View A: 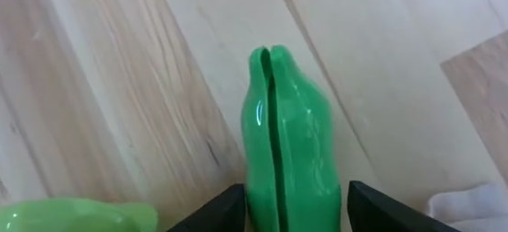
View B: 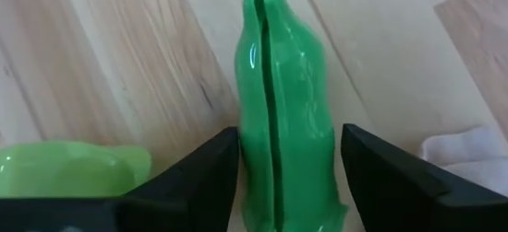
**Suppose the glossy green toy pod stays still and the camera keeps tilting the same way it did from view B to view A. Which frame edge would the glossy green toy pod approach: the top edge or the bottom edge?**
the bottom edge

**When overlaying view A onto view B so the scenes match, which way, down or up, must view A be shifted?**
up

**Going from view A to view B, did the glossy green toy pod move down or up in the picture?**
up

